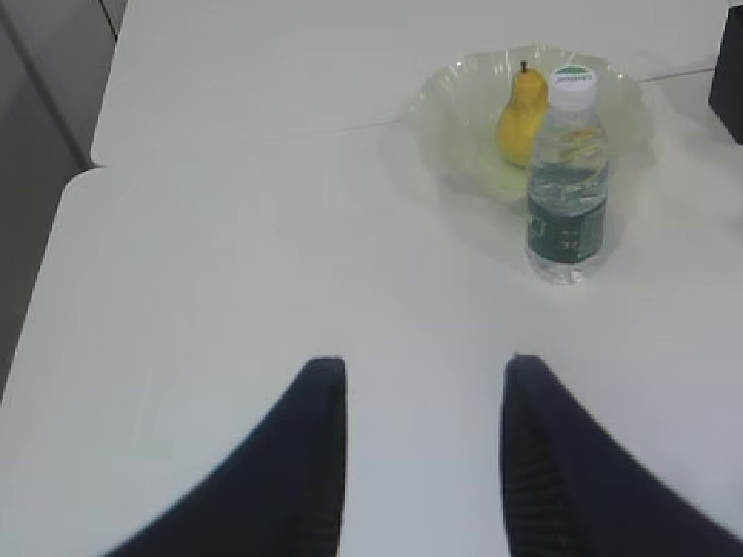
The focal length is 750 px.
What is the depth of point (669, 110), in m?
0.75
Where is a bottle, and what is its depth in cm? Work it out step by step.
Location: (569, 160)
Opposite edges: (530, 171), (606, 176)
Apparent size = √((606 - 530)² + (176 - 171)²) = 76 px
Actual size ≈ 5.4 cm
Depth = focal length · actual size / apparent size = 750 · 5.4 / 76 = 53.3 cm
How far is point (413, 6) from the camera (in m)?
0.95
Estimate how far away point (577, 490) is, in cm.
8.0
